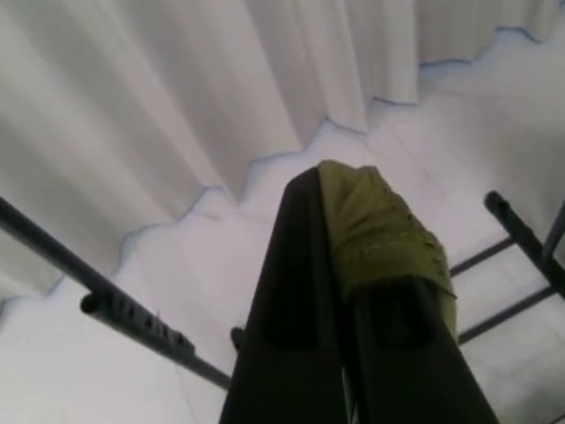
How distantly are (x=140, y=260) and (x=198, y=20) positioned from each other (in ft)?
2.32

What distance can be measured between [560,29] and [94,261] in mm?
1528

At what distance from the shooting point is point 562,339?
1.14 m

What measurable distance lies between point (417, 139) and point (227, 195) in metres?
0.56

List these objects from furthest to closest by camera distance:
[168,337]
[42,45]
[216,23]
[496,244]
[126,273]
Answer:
1. [126,273]
2. [496,244]
3. [216,23]
4. [42,45]
5. [168,337]

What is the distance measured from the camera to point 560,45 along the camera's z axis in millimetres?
1533

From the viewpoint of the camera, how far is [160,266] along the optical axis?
146.0 centimetres

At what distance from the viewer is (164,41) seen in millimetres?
1068

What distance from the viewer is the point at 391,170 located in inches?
56.74

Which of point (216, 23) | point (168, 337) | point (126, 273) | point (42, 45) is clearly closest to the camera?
point (168, 337)

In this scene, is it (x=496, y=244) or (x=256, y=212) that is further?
(x=256, y=212)

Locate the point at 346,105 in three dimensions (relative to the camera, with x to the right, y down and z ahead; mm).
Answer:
(179, -294, 1434)

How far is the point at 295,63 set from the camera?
4.209ft

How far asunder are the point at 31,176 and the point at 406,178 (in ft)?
3.09

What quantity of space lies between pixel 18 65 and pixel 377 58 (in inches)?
33.89

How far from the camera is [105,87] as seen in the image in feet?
3.62

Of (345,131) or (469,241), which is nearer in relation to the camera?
(469,241)

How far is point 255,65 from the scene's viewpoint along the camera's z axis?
1.21 m

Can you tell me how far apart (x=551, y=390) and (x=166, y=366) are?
0.88 metres

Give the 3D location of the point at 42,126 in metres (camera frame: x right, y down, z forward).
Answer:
(-0.521, -0.186, 1.125)

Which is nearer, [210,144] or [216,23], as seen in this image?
[216,23]

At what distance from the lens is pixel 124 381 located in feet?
4.33

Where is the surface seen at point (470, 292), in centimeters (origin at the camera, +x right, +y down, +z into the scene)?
(44.6, 19.0, 123.5)
